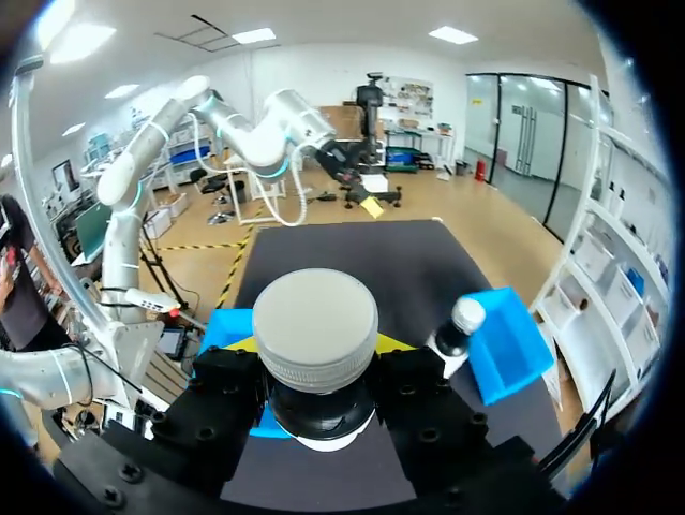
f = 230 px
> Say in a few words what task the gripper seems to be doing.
picking up a capped bottle
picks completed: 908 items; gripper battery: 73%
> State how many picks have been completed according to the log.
The log shows 908 items picked.
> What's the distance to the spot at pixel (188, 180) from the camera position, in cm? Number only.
347.1
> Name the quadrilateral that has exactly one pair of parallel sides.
a trapezoid (trapezium)
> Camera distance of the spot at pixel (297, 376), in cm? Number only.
6.6
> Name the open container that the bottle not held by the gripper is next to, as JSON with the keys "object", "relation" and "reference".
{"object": "bottle", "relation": "next to", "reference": "blue bin"}
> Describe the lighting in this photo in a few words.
bright, indoor ceiling lights
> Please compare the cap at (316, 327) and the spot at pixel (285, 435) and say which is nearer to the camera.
cap at (316, 327)
